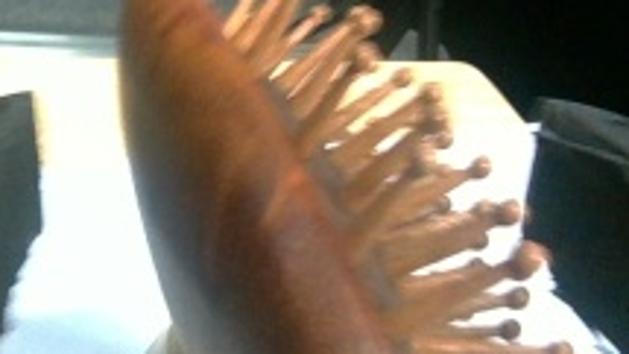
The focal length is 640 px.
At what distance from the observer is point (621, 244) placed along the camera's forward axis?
0.086m

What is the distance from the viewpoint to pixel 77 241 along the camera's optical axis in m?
0.287

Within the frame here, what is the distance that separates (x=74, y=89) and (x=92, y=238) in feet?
0.360

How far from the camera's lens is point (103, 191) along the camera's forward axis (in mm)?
311

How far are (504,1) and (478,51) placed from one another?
120 millimetres

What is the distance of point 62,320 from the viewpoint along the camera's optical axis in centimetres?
26.3

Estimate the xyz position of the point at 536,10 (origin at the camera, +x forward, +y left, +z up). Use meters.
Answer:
(1.305, -0.436, 0.335)

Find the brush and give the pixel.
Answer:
(250,244)

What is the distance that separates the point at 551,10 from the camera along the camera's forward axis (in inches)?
50.44

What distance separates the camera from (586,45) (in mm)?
1238

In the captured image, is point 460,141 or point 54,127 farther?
point 460,141

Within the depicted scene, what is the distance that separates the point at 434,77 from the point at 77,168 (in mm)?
360

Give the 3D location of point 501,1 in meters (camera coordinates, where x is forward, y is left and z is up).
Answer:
(1.362, -0.386, 0.370)

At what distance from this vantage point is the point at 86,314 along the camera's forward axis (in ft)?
0.884

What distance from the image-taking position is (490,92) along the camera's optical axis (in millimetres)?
610

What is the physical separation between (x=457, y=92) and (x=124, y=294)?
38.7cm

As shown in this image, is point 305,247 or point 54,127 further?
point 54,127

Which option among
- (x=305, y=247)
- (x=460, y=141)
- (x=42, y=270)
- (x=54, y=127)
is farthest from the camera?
(x=460, y=141)
